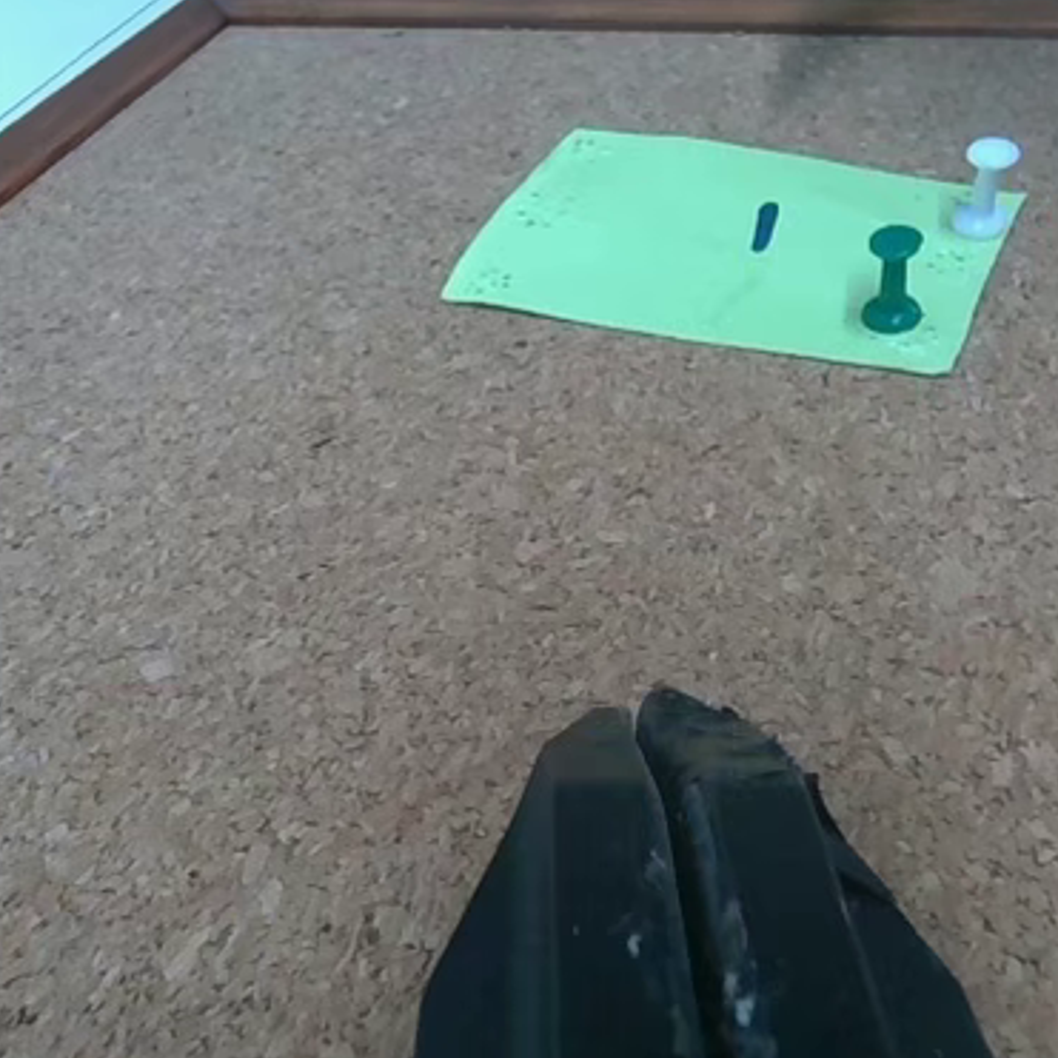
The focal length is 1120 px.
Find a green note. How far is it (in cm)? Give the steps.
Position in the image: (628, 226)
Edge pixels: (501, 208), (982, 287)
Apparent size = √((982 - 501)² + (287 - 208)²) = 487 px
Actual size ≈ 7.7 cm
Depth = focal length · actual size / apparent size = 1120 · 7.7 / 487 = 17.7 cm
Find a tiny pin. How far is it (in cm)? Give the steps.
Position in the image: (979, 218)
Edge pixels: (975, 239), (999, 139)
Apparent size = √((999 - 975)² + (239 - 139)²) = 103 px
Actual size ≈ 1.4 cm
Depth = focal length · actual size / apparent size = 1120 · 1.4 / 103 = 15.2 cm
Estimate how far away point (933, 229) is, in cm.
16.6
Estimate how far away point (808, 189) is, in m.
0.177
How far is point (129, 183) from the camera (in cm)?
20.7
